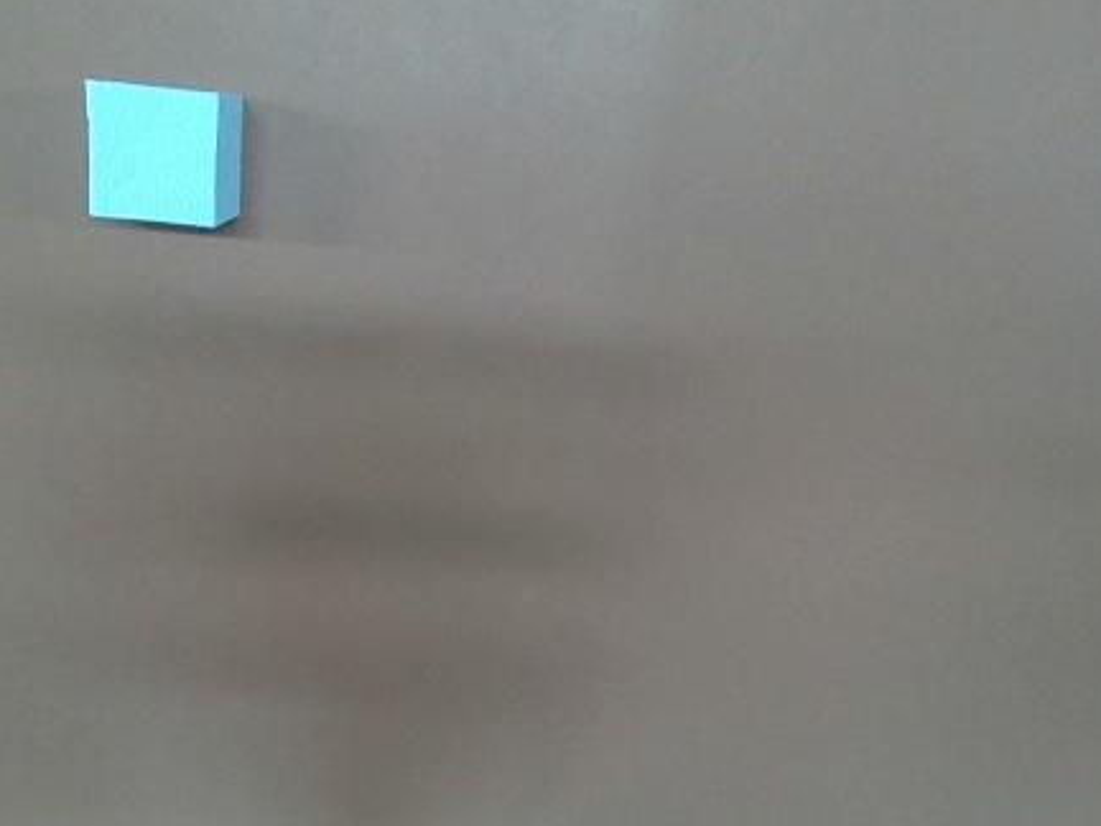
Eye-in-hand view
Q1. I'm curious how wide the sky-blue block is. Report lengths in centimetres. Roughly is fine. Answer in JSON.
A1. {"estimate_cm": 7}

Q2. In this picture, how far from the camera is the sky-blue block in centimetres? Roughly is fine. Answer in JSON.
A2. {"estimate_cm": 45}

